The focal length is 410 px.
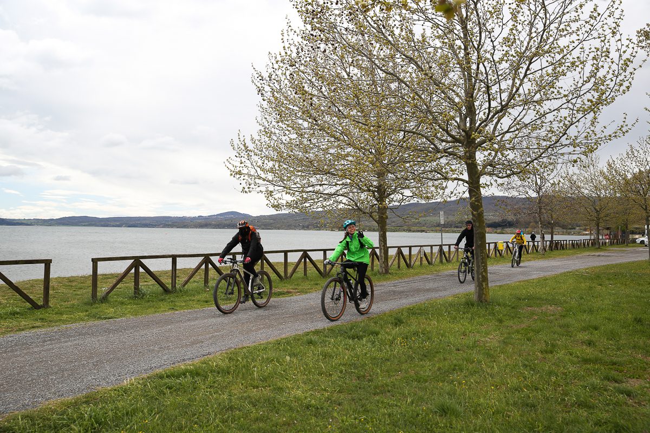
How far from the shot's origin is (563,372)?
218 inches

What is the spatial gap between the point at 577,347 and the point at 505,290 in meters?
6.59

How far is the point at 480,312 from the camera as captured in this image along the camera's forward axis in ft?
30.8

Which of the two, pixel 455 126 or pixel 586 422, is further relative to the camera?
pixel 455 126

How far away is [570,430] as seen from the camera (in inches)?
157

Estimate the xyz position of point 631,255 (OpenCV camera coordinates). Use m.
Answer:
(24.13, 3.09, 32.38)

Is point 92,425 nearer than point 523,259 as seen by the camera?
Yes

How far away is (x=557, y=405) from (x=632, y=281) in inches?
504

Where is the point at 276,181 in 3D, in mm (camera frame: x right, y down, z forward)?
(-2096, -1534, 17766)

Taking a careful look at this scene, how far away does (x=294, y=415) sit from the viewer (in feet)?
14.1

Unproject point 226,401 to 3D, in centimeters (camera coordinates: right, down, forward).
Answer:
(-109, 205, 455)

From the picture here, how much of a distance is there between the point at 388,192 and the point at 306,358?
1218 cm

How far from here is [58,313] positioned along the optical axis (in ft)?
33.4

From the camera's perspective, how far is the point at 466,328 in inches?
312

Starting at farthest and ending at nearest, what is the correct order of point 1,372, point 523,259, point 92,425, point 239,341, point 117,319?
point 523,259 → point 117,319 → point 239,341 → point 1,372 → point 92,425

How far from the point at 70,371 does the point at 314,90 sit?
12428mm

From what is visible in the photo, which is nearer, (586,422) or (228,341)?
(586,422)

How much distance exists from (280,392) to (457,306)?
6.53 metres

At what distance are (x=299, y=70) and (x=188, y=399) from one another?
515 inches

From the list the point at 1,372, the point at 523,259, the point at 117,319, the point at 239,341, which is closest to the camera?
the point at 1,372

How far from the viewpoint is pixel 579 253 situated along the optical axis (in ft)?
126

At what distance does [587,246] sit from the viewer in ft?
165

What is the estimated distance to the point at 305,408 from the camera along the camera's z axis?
4496 mm
